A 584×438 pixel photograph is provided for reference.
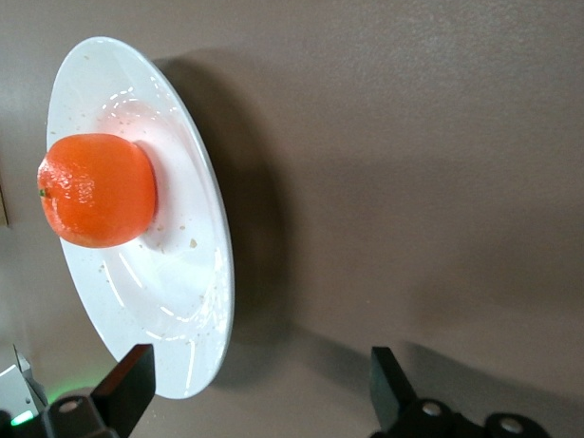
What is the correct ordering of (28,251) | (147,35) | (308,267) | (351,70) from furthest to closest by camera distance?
(28,251) > (147,35) > (308,267) > (351,70)

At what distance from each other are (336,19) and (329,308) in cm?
12.3

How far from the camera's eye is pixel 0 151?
1.640 ft

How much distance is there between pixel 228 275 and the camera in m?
0.161

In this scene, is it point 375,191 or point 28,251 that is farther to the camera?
point 28,251

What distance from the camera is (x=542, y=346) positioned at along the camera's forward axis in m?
0.117

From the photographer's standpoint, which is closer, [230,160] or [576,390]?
[576,390]

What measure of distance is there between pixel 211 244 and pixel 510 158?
0.155m

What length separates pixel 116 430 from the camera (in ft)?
0.375

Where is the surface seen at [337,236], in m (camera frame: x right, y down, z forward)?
(0.020, 0.007, 0.161)

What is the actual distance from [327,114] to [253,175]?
53 millimetres

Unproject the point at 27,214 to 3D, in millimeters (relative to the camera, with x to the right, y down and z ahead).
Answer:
(-347, -6, 475)

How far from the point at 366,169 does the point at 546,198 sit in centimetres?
6.1

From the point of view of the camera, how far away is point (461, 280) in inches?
5.11

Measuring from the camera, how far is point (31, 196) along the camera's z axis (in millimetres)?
446

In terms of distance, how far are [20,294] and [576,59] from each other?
74.4cm

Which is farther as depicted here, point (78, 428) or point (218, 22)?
point (218, 22)

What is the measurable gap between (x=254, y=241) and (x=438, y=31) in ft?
0.414

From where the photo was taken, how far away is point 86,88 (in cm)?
23.0

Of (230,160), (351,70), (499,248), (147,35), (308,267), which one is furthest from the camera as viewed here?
(147,35)

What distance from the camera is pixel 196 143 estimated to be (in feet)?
0.512

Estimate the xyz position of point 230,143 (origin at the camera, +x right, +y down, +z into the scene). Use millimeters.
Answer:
(-33, -40, 194)

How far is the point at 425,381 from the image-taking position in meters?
0.147
